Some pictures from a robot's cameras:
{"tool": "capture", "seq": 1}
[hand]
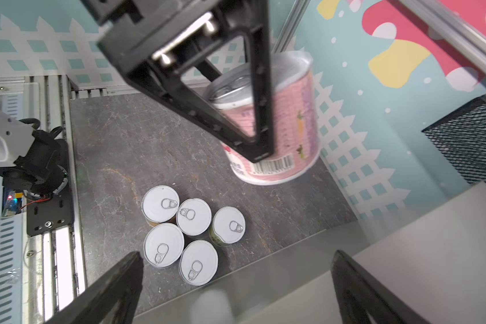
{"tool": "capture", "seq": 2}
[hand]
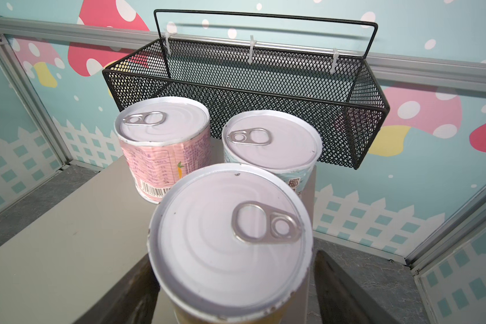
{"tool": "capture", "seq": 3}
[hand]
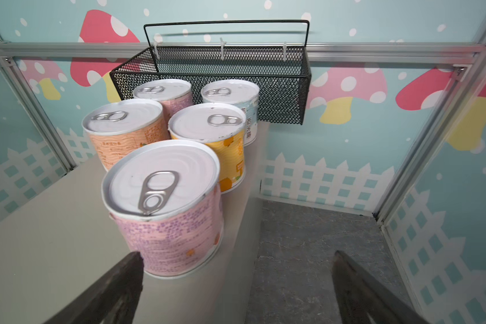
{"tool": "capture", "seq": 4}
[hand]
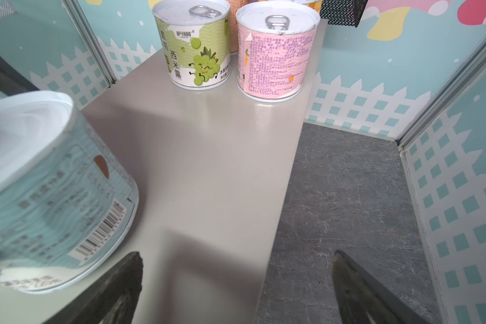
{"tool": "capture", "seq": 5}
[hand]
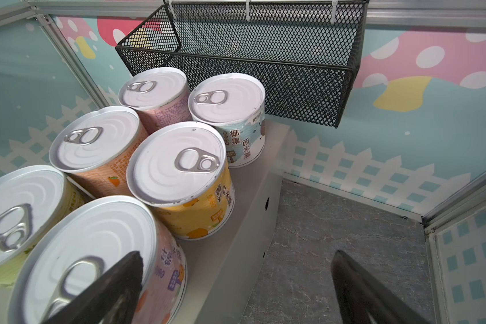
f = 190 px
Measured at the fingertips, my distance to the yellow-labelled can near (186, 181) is 6cm.
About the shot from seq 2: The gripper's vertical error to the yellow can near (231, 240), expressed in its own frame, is 2cm up.
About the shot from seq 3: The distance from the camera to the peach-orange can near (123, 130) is 17cm.
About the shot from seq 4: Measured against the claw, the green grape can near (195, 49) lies left.
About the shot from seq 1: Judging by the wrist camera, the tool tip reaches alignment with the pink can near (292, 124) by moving up.
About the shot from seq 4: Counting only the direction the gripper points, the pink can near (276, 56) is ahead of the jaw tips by 12cm.
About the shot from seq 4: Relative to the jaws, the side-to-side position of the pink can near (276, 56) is 4cm to the right.
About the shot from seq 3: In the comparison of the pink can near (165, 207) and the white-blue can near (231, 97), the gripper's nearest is the pink can.
